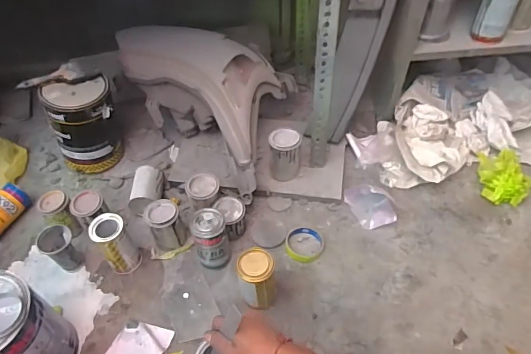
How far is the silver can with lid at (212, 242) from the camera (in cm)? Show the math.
Endpoints: (204, 208), (216, 269)
Actual size ≈ 13.2 cm
Size in the image = √((216 - 204)² + (269 - 208)²) = 62 px
Focal length ≈ 420 px
Distance = focal length · actual size / size in the image = 420 · 13.2 / 62 = 89.4 cm
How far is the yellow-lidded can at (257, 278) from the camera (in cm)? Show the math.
Endpoints: (254, 247), (256, 309)
Actual size ≈ 12.1 cm
Size in the image = √((256 - 254)² + (309 - 247)²) = 62 px
Distance = focal length · actual size / size in the image = 420 · 12.1 / 62 = 82.0 cm
